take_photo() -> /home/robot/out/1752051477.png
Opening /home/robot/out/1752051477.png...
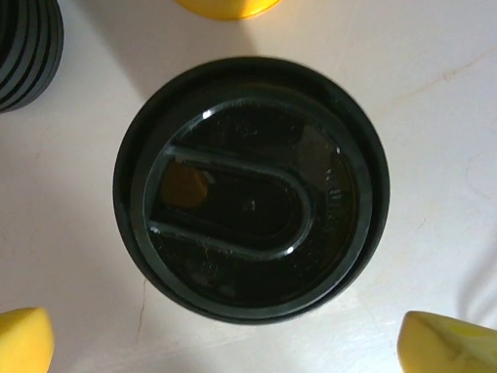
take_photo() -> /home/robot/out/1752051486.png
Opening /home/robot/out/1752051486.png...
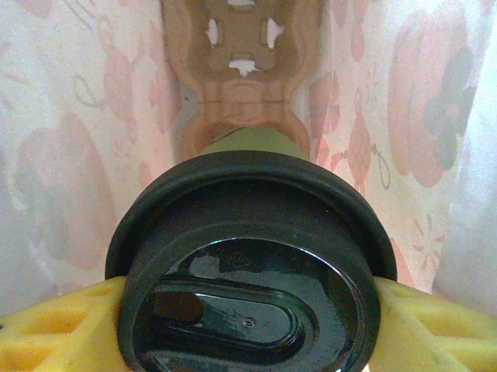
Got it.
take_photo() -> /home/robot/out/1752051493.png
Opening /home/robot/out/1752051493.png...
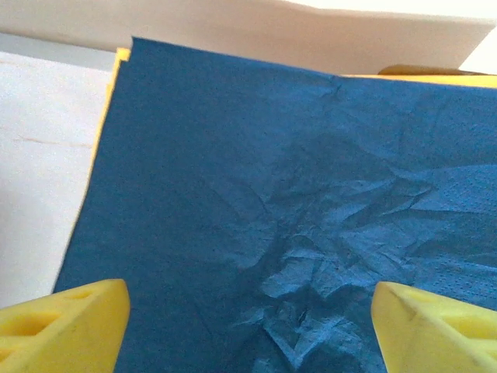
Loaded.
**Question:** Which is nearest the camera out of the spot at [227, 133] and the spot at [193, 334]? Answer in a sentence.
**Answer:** The spot at [193, 334] is closer.

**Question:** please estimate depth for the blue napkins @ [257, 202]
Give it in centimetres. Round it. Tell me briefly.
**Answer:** About 14 cm from the camera.

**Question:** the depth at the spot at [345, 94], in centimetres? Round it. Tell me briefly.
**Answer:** 15 cm from the camera.

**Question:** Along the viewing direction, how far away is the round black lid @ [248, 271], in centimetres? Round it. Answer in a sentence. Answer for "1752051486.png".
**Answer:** It's 7 cm away.

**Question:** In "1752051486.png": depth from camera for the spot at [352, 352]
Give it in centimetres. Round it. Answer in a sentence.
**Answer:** The depth is 8 cm.

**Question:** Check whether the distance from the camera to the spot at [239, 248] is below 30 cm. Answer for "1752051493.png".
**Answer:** yes

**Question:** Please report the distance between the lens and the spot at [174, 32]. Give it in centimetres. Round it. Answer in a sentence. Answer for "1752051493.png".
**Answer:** I'd say 23 cm.

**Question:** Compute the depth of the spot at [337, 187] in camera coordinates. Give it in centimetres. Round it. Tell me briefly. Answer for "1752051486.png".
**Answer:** Estimated at 8 cm.

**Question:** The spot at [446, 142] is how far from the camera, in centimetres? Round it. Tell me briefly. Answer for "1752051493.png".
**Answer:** Somewhere near 14 cm.

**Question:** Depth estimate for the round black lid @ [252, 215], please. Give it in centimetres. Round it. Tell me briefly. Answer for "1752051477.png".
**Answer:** 12 cm or so.

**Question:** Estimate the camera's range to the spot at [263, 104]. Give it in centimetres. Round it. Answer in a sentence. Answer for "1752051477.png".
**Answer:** The camera is 11 cm from the spot at [263, 104].

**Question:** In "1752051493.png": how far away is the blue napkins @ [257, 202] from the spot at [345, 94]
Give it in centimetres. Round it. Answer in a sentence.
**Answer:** I get 7 cm.

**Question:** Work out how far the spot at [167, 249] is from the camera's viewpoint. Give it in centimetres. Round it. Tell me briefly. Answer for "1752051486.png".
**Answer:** Estimated at 7 cm.

